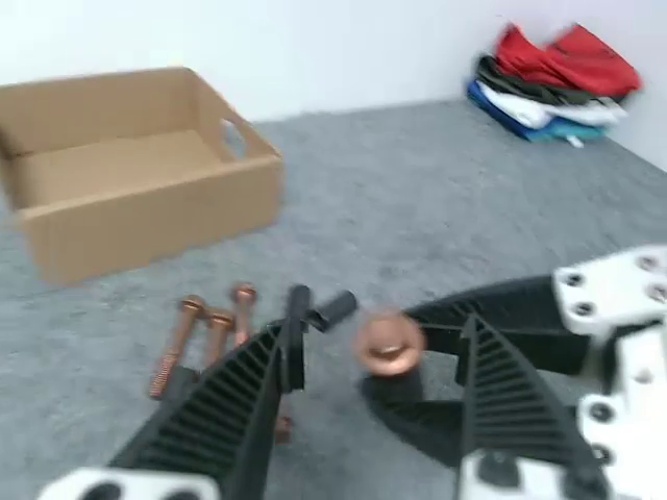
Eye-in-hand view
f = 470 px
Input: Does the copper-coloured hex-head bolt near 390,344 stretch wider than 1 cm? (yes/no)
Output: yes
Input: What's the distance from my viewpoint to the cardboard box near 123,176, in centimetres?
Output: 43.6 cm
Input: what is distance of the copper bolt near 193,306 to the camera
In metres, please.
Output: 0.323 m
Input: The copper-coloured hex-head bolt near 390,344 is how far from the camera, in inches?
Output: 5.4 in
